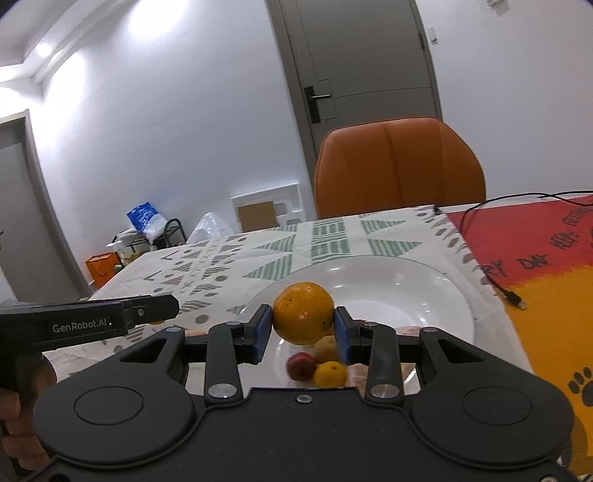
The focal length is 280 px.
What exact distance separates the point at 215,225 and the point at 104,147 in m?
1.250

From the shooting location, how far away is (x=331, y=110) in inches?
59.20

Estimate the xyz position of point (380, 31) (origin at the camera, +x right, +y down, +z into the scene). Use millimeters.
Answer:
(453, -1271, 1242)

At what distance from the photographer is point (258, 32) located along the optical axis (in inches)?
51.63

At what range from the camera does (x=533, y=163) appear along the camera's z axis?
686 millimetres

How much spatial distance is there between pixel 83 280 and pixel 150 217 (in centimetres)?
130.1

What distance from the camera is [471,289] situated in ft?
0.795

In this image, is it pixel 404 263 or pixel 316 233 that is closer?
pixel 404 263

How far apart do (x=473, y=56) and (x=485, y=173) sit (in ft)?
1.840

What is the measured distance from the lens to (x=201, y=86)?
1491 mm

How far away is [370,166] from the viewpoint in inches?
28.06

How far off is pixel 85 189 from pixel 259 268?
249.1cm

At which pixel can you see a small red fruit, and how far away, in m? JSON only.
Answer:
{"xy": [300, 365], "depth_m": 0.203}

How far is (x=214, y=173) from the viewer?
175.1 cm

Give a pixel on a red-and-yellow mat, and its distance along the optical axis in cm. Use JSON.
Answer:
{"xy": [537, 267], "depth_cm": 25.7}

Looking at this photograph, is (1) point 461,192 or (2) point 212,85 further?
(2) point 212,85

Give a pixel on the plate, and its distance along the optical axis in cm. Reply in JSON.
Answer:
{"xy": [438, 293], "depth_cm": 22.8}

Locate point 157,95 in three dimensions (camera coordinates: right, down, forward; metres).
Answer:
(-1.023, -1.037, 1.525)

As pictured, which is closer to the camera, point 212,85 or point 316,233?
point 316,233

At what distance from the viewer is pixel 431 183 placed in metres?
0.706

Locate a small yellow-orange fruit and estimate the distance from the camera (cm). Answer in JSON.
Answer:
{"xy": [331, 374], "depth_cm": 18.8}
